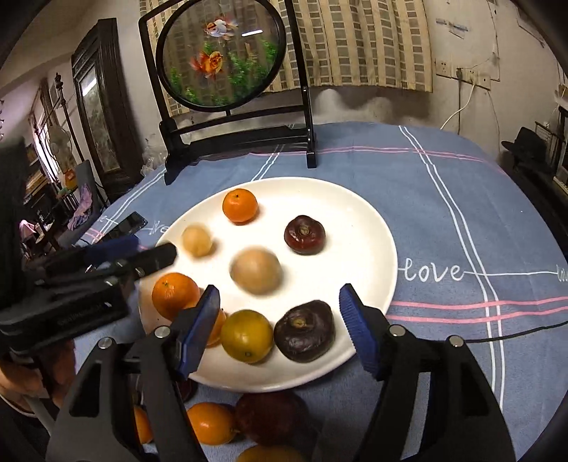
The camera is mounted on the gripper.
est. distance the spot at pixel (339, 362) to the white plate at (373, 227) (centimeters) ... 13.2
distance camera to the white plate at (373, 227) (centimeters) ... 20.0
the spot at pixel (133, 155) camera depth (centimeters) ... 122.0
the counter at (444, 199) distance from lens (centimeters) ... 23.5
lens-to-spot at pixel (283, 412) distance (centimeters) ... 9.3
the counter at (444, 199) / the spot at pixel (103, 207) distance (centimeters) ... 241.9
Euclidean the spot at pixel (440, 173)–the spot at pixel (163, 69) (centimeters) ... 60.4
